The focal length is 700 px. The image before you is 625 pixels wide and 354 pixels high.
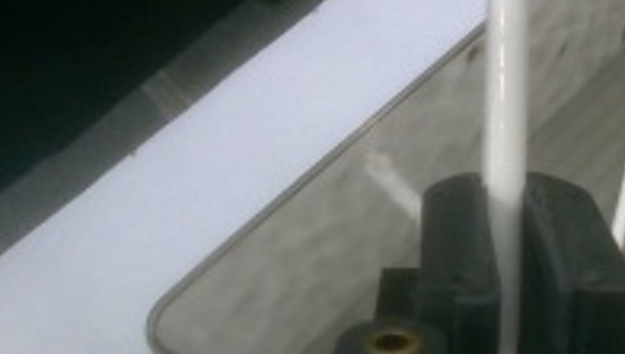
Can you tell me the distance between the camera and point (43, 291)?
13.97 inches

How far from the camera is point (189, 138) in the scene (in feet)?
1.234

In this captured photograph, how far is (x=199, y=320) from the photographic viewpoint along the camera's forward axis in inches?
9.33

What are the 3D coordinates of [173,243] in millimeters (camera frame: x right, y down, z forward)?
(-63, 31, 341)

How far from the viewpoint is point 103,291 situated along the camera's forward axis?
0.341 m

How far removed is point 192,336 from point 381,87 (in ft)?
0.546

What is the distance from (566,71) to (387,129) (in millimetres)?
98

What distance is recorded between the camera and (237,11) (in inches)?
57.64

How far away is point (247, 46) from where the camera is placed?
140.1 cm

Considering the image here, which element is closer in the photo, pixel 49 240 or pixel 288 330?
pixel 288 330

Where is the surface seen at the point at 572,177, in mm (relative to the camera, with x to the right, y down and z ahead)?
(108, 0, 275)

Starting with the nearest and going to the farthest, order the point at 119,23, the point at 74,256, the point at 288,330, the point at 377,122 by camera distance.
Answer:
the point at 377,122 → the point at 288,330 → the point at 74,256 → the point at 119,23

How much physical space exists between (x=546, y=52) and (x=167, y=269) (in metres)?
0.195

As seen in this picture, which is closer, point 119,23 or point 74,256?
point 74,256

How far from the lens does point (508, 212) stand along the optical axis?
0.260ft

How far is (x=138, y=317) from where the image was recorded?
325 mm

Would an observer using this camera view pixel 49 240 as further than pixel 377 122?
Yes

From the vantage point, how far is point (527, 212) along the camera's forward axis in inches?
3.08

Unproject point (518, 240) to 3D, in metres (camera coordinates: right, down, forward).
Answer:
(0.025, 0.008, 0.080)

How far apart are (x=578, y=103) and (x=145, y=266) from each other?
212mm

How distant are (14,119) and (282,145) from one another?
3.384 feet

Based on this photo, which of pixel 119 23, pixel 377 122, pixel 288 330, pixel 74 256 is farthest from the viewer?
pixel 119 23

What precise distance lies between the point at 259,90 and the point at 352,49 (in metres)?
0.054
